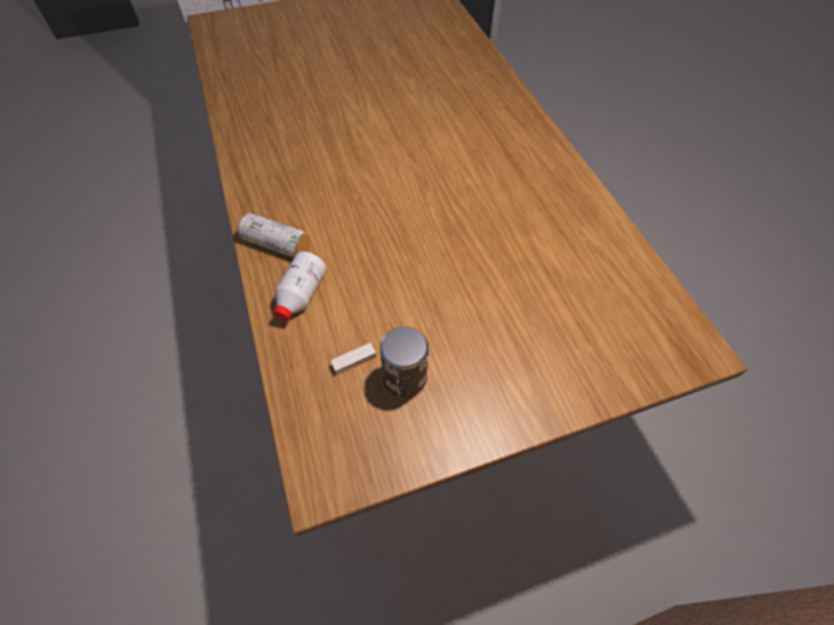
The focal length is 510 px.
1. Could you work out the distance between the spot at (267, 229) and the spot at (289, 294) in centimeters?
16.6
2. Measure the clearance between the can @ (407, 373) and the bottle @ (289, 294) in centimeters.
18.0
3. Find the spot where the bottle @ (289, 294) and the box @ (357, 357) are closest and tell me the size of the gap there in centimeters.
10.7
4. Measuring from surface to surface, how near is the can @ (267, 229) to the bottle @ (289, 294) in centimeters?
1.2
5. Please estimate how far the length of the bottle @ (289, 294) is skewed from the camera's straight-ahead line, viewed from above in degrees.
18
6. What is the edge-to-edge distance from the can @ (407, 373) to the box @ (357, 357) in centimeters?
2.6
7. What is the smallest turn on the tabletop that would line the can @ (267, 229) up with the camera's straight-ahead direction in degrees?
67
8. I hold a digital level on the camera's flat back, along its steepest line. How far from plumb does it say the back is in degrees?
57
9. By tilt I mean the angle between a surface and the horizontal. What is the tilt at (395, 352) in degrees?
0
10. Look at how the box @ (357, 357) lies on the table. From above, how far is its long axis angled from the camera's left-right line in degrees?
28
